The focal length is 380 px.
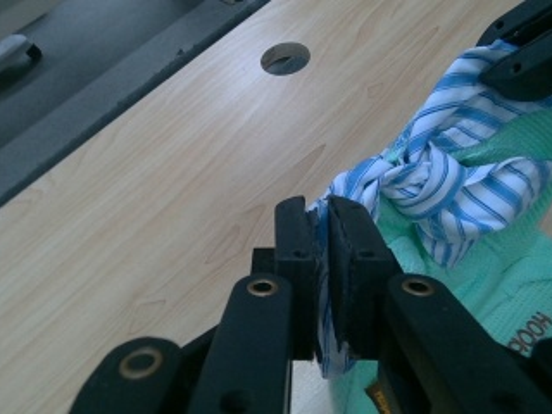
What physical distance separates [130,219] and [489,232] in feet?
0.86

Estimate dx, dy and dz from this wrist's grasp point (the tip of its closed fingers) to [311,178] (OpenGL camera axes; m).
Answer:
(0.017, 0.030, -0.178)

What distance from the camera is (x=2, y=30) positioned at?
103.8cm

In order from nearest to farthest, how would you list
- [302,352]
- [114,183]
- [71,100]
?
[302,352], [114,183], [71,100]

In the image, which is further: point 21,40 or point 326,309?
point 21,40

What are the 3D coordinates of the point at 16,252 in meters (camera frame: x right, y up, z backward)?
(-0.213, -0.038, -0.307)

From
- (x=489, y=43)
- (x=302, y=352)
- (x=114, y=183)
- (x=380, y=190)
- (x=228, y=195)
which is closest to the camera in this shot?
(x=302, y=352)

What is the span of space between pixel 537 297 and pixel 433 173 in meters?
0.17

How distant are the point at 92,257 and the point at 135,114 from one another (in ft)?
0.49

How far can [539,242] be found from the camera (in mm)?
228

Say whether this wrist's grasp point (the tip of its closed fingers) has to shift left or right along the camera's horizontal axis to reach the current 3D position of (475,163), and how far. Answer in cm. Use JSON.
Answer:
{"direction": "right", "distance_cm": 5.3}

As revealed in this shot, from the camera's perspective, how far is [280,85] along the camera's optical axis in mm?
351

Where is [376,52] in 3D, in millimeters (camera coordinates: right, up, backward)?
(95, 145, -350)

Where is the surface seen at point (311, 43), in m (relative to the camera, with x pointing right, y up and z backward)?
(0.035, 0.163, -0.372)

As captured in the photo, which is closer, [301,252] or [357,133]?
[301,252]

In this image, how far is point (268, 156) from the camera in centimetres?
31.0

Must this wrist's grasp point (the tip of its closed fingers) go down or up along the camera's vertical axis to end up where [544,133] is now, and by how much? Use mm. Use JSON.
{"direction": "up", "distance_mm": 34}

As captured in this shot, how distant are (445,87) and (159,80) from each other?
4.134ft

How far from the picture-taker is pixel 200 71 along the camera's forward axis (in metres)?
0.38

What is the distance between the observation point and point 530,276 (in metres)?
0.22

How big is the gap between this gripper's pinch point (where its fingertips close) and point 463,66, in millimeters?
70

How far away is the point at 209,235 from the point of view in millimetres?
282

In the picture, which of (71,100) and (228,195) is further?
(71,100)

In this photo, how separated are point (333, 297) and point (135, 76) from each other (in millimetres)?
1353

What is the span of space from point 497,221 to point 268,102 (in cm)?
26.0

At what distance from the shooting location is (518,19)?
4.92 inches

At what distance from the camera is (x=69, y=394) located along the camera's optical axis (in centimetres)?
24.1
